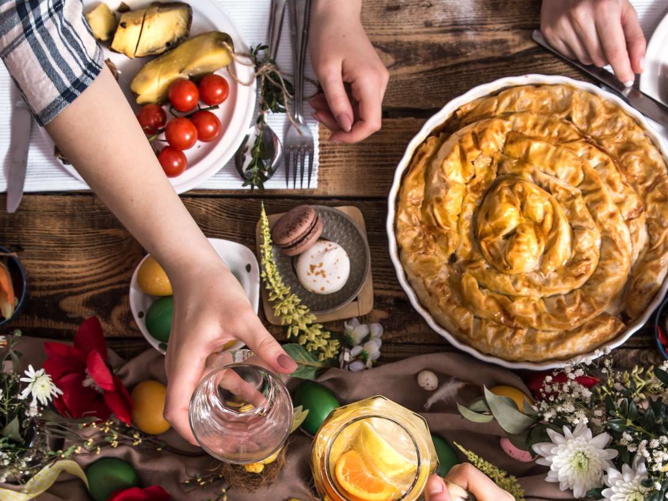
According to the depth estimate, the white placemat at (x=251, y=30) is nine hundred fifty-four millimetres from the camera.
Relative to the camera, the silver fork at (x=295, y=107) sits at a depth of nine hundred forty-nine millimetres.
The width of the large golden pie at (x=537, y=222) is two hundred seventy millimetres.
